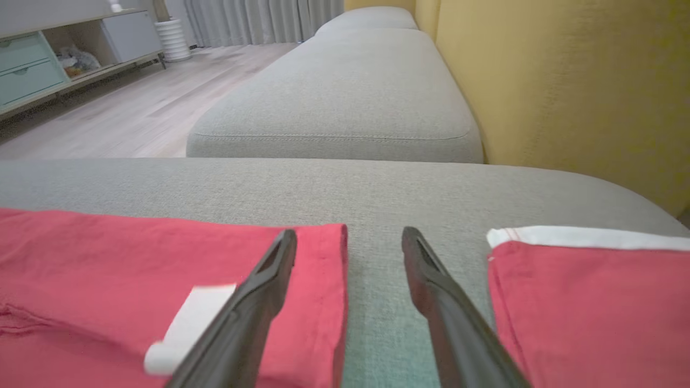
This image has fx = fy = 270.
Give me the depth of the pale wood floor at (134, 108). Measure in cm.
I'd estimate 163.9 centimetres.
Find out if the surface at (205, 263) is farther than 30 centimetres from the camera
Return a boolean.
false
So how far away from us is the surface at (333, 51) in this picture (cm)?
About 77.7 centimetres.
